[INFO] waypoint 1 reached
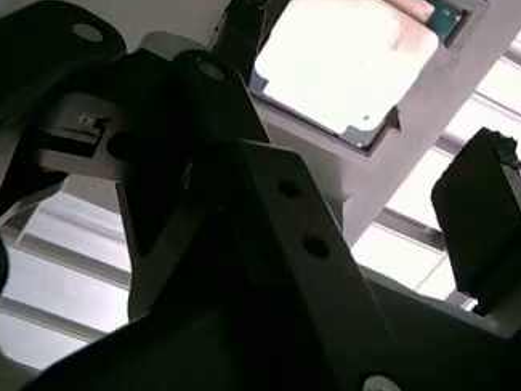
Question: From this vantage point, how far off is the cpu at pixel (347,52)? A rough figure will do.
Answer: 18 centimeters

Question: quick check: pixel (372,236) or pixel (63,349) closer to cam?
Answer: pixel (372,236)

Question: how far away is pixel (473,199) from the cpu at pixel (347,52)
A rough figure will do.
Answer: 6 centimeters

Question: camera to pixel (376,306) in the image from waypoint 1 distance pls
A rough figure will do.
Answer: 8 centimeters

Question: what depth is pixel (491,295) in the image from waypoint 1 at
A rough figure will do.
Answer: 12 centimeters

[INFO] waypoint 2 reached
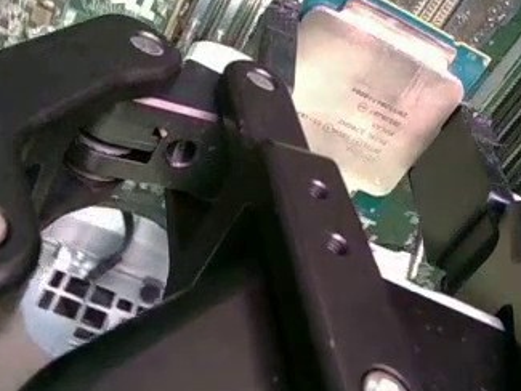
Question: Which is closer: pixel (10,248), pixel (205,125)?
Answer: pixel (10,248)

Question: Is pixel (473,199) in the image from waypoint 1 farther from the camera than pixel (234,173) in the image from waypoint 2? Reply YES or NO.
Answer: YES

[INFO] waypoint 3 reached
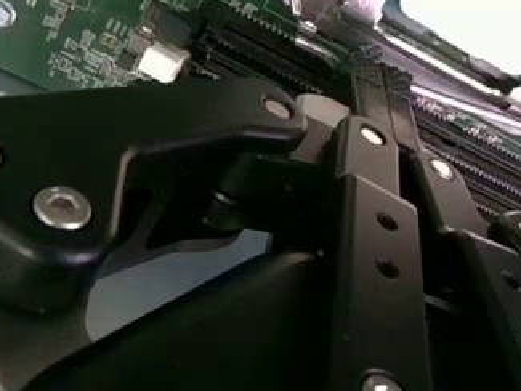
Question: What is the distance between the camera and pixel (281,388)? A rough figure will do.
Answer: 7 centimeters

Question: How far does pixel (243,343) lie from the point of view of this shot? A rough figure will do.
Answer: 7 centimeters

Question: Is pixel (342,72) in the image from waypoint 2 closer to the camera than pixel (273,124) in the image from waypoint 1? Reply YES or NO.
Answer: YES

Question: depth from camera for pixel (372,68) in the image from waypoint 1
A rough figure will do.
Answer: 18 centimeters

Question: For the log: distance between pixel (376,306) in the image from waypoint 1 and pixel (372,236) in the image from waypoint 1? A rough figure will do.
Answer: 18 centimeters

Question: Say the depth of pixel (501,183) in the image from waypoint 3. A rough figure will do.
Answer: 18 centimeters

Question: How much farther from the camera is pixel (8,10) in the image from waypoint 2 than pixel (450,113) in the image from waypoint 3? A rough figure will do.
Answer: 7 centimeters

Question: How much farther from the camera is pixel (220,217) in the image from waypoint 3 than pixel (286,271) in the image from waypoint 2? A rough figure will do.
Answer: 4 centimeters

